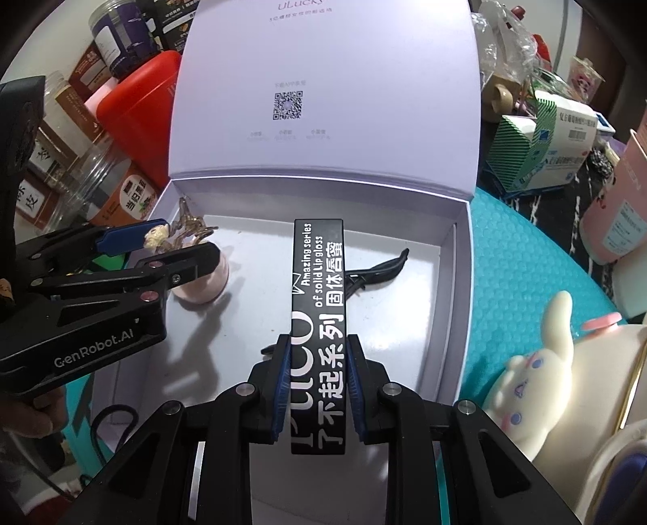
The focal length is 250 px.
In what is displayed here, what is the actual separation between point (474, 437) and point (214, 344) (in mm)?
174

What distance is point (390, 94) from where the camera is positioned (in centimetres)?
10.5

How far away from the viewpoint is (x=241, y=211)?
197 mm

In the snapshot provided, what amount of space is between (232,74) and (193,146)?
0.205ft

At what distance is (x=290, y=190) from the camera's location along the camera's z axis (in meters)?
0.15

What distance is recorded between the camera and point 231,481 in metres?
0.04

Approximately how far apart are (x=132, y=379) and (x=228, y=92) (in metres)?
0.24

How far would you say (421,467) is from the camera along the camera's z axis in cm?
4.4

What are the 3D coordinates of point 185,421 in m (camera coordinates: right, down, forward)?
(-0.043, 0.047, 0.062)

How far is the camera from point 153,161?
0.18 meters

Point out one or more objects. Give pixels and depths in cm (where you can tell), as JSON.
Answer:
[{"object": "white plush toy", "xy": [538, 364]}, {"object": "teal mat", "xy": [526, 250], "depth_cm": 14.5}, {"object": "black hair clip", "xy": [376, 271], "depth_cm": 15.3}, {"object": "long black lip gloss box", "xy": [320, 307], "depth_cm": 11.3}, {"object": "pink disc", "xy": [206, 283], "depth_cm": 16.6}]

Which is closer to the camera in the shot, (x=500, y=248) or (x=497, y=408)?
(x=497, y=408)

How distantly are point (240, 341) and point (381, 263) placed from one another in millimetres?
112

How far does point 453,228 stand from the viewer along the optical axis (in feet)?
0.44

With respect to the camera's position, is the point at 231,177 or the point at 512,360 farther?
the point at 231,177

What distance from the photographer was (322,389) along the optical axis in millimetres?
102

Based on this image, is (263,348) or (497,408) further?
(263,348)

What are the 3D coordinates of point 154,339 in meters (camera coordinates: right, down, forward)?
(-0.061, 0.024, 0.076)
